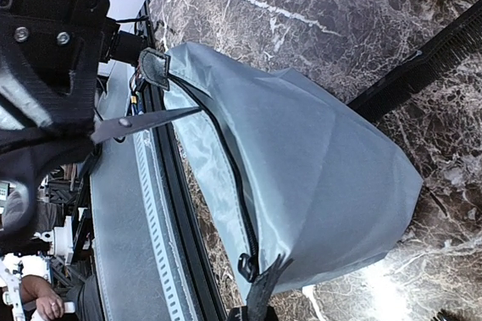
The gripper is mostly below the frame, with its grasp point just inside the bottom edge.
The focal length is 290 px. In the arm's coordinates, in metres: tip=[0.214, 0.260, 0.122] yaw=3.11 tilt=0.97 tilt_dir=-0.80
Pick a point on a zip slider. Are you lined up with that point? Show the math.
Zip slider: at (252, 268)
Going straight down, the gripper lands at: (377, 270)
Gap right in the image ≈ 0.001 m
Gap up in the image ≈ 0.020 m
Image right, in the arm's axes = (cos(yaw), sin(yaw)) = (cos(3.11), sin(3.11)) = (-1.000, 0.032)
Image up, in the arm's axes = (-sin(yaw), cos(yaw)) = (-0.032, -1.000)
Move = gap right × image right + gap up × image up = 0.001 × (-1.000, 0.032) + 0.020 × (-0.032, -1.000) = (-0.002, -0.020) m
Target = tip + move = (0.214, 0.260) + (-0.002, -0.020) = (0.212, 0.240) m
Distance to move = √((-0.002)² + (-0.020)²) = 0.02010 m
Lined up (within 0.02 m)? 0.02010 ≥ 0.02, so no
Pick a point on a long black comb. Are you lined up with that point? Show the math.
Long black comb: at (414, 75)
Going straight down, the gripper lands at: (377, 270)
Gap right in the image ≈ 0.039 m
Gap up in the image ≈ 0.123 m
Image right, in the arm's axes = (cos(yaw), sin(yaw)) = (cos(3.11), sin(3.11)) = (-1.000, 0.032)
Image up, in the arm's axes = (-sin(yaw), cos(yaw)) = (-0.032, -1.000)
Move = gap right × image right + gap up × image up = 0.039 × (-1.000, 0.032) + 0.123 × (-0.032, -1.000) = (-0.043, -0.122) m
Target = tip + move = (0.214, 0.260) + (-0.043, -0.122) = (0.171, 0.138) m
Distance to move = √((-0.043)² + (-0.122)²) = 0.129 m
Lined up (within 0.02 m)? 0.129 ≥ 0.02, so no
